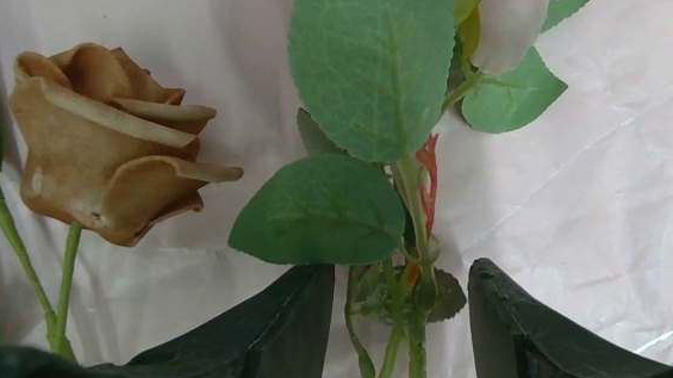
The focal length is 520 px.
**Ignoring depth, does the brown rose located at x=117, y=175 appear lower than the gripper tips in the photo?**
no

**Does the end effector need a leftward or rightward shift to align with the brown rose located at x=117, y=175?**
left

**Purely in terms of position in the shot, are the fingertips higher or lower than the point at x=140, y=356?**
higher

